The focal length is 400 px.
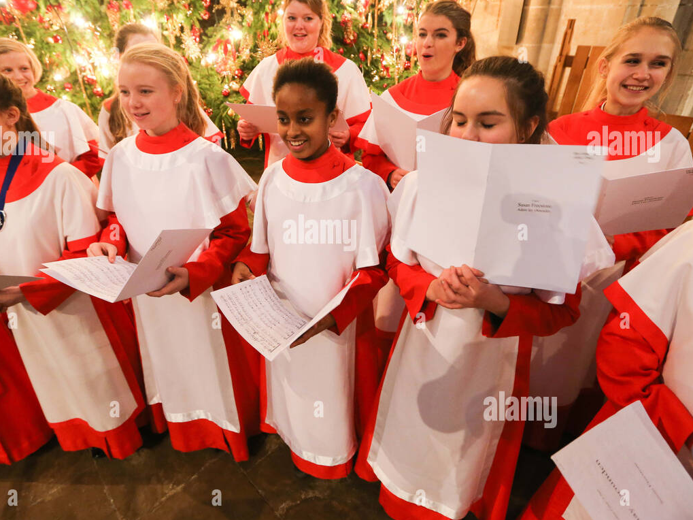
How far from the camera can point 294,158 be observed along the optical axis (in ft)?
5.33

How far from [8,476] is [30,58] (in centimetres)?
277

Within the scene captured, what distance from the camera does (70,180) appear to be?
1.72 metres

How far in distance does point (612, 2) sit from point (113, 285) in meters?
5.22

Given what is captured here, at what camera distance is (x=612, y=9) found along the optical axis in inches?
166

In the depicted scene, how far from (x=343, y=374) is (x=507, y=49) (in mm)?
5041

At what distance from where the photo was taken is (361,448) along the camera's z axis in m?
2.01

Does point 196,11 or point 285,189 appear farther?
point 196,11

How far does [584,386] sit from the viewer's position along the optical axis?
227cm

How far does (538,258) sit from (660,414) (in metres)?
0.58

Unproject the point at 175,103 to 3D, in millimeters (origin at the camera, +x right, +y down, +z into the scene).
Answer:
(-777, -705, 1757)

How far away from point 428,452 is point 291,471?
0.90m

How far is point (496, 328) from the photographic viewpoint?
1.35m

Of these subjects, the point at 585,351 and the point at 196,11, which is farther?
the point at 196,11

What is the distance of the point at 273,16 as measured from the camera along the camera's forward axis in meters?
4.70

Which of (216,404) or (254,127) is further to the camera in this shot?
(254,127)

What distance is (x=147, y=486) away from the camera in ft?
6.81

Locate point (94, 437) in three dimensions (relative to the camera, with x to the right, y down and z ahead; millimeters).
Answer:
(-1421, 996, 2125)

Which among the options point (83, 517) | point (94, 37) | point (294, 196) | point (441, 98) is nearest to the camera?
point (294, 196)

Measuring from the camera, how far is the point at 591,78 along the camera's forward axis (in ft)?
13.6

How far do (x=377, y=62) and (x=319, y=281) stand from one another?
177 inches

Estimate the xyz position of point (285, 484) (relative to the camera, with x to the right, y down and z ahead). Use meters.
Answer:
(-0.34, 1.21, 2.11)

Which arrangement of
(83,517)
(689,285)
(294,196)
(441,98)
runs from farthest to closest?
(441,98)
(83,517)
(294,196)
(689,285)
